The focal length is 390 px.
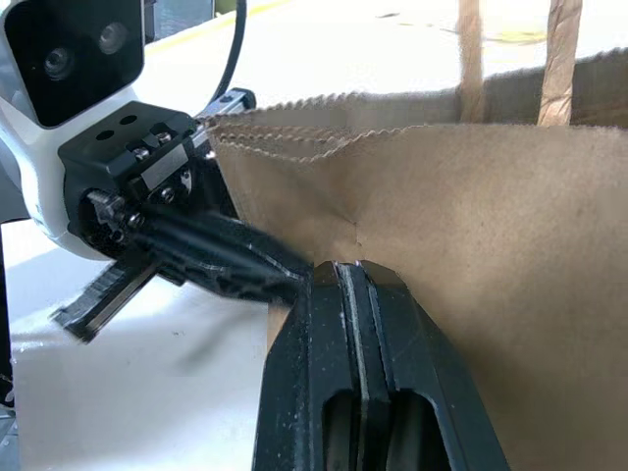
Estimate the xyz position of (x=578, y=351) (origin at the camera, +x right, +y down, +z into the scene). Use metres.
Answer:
(0.049, 0.021, 0.070)

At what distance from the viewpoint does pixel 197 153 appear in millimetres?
128

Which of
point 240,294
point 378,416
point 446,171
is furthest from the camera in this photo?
point 240,294

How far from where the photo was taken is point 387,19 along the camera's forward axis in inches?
20.30

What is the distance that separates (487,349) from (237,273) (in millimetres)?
67

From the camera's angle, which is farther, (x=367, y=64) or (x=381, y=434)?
(x=367, y=64)

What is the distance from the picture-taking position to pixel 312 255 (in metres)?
0.110

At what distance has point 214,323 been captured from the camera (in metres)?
0.188

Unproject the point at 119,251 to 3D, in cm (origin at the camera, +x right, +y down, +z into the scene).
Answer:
(-7.2, 0.6, 14.5)

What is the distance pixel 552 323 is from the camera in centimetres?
7.2

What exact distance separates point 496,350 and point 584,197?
3.4 centimetres

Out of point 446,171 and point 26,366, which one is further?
point 26,366

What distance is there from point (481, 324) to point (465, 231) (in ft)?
0.065

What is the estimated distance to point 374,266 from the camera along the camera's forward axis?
0.264ft

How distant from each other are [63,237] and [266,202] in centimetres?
9.3

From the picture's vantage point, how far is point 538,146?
0.070 metres

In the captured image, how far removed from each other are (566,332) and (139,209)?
0.406 feet

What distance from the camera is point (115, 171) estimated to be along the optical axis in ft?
0.397

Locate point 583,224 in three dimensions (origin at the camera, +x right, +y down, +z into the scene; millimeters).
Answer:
(48, -2, 68)

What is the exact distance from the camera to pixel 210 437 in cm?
15.2

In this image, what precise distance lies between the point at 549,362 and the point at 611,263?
2.2 centimetres

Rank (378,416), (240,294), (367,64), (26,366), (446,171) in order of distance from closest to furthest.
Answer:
1. (378,416)
2. (446,171)
3. (240,294)
4. (26,366)
5. (367,64)

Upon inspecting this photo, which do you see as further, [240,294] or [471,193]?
[240,294]
